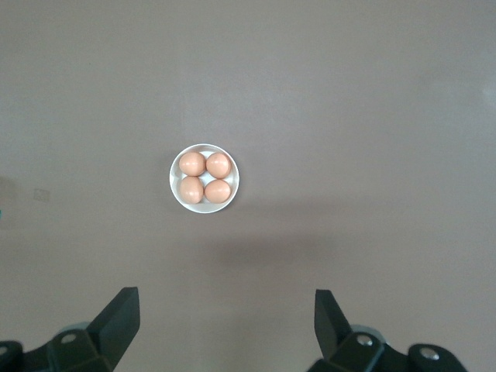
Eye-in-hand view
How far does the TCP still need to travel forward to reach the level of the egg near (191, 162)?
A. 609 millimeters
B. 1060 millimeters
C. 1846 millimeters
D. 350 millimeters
D. 350 millimeters
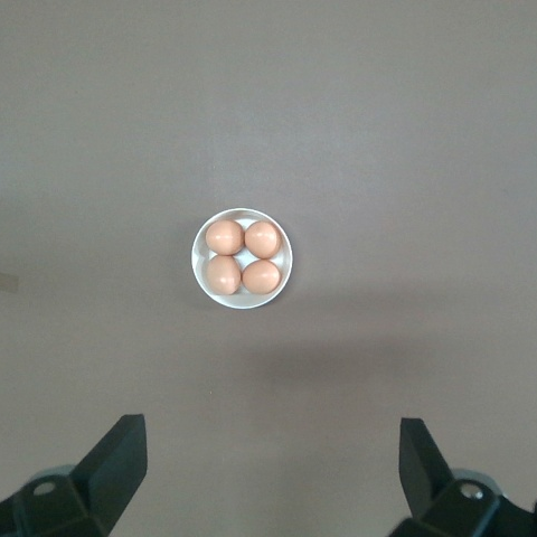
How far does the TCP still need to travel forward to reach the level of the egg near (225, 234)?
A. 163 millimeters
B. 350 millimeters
B. 350 millimeters
